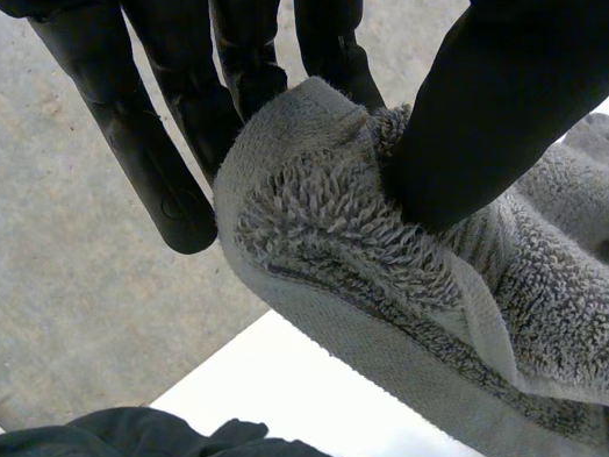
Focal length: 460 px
The scene depth at the point at (14, 314) is 24.2 inches.
The distance from the point at (104, 312) to the point at (14, 314) is 4.4 inches.
Looking at the point at (51, 249) and the point at (432, 38), the camera sits closer to the point at (51, 249).
The photo places the point at (58, 72) at a depth of 23.8 inches.
In camera coordinates, the point at (178, 302) has a depth of 26.7 inches.
The photo places the point at (4, 415) at a depth of 24.5 inches.
